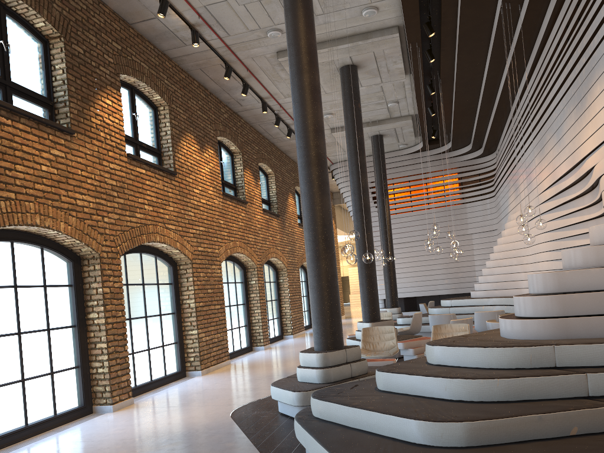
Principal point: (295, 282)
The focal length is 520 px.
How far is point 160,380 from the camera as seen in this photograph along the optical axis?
918cm

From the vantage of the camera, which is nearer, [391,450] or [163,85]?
[391,450]

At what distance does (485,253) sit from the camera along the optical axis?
56.7 ft

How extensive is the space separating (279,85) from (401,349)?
653 centimetres

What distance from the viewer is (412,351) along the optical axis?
940 centimetres

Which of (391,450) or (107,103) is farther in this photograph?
(107,103)

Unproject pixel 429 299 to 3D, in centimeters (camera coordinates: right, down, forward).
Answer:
(494, 61, 1929)

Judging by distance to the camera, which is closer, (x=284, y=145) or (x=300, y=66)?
(x=300, y=66)

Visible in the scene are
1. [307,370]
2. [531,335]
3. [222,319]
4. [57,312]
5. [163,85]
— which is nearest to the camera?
[531,335]

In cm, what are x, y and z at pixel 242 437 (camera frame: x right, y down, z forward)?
(-55, 161, 538)

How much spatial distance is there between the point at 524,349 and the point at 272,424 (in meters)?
3.00

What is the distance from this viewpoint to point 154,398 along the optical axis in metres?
8.09

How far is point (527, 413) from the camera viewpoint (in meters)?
3.34

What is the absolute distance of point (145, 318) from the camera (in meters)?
9.03

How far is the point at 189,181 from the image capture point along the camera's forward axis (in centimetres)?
1030

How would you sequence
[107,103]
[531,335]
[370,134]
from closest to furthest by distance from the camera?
[531,335]
[107,103]
[370,134]

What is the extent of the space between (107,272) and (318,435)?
4.74 m

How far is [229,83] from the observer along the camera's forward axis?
11.4 meters

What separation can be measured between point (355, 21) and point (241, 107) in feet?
14.6

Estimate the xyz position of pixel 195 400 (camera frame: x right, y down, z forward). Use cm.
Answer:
(-148, 173, 765)

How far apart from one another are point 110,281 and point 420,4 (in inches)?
267

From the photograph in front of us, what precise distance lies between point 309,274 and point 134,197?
357 centimetres

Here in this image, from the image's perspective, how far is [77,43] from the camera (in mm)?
7307
